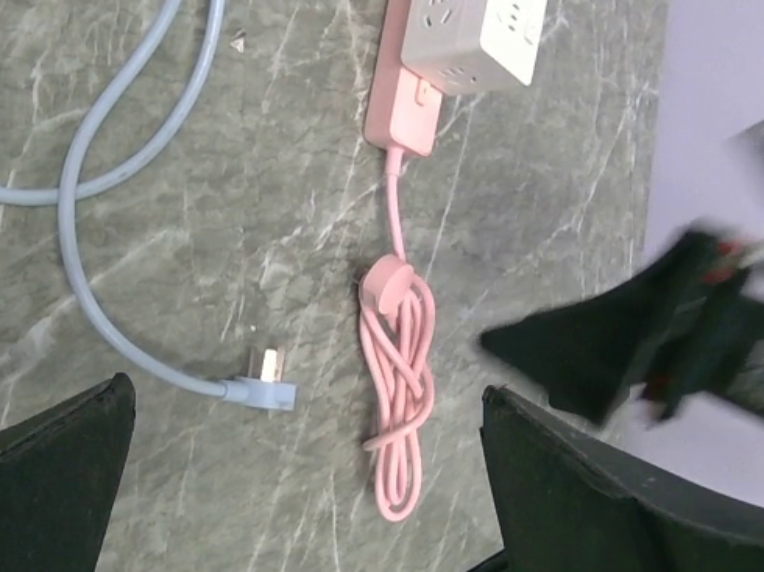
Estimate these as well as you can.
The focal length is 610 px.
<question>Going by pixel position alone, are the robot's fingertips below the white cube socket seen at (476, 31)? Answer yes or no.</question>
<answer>yes</answer>
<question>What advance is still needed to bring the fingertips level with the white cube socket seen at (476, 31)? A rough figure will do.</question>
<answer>262 mm</answer>
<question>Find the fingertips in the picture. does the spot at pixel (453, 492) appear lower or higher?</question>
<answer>lower</answer>
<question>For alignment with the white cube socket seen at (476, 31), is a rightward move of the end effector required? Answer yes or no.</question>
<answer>yes</answer>
